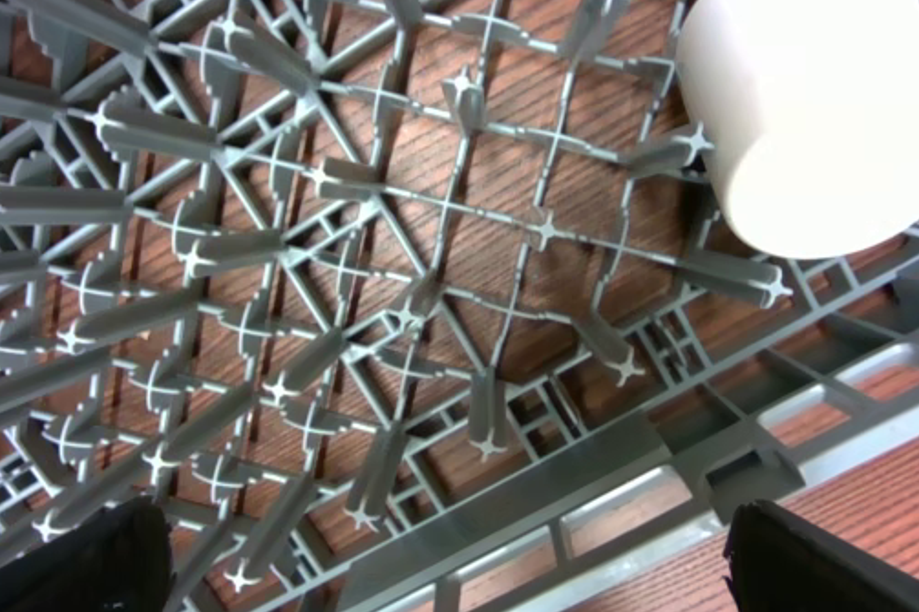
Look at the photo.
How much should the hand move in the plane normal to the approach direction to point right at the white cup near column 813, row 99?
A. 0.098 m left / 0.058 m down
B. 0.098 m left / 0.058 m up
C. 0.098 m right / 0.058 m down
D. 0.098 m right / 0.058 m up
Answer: D. 0.098 m right / 0.058 m up
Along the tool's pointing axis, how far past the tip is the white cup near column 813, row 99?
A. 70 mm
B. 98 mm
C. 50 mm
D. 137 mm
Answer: B. 98 mm
